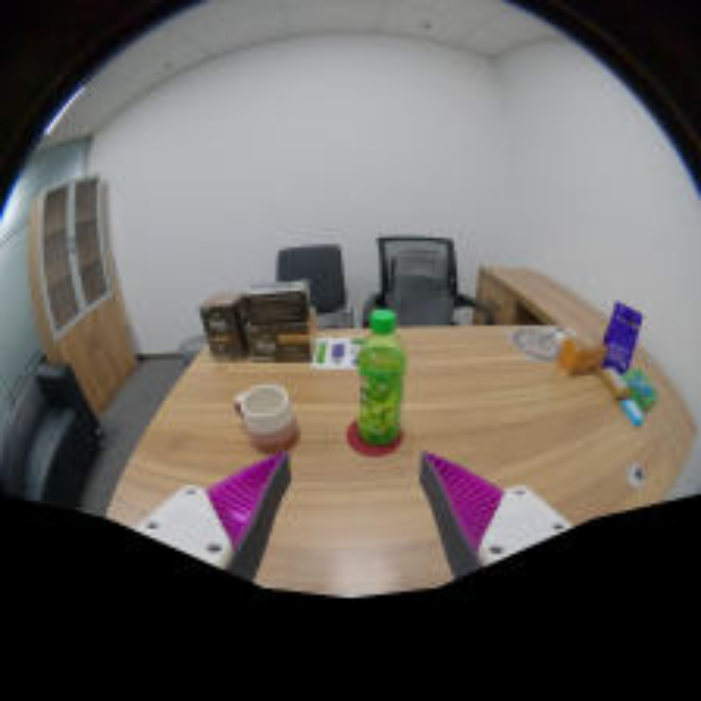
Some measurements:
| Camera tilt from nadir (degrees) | 59 deg |
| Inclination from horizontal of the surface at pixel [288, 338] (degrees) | 90 deg |
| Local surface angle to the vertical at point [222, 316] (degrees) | 2 deg |
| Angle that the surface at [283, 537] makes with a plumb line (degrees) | 90 deg |
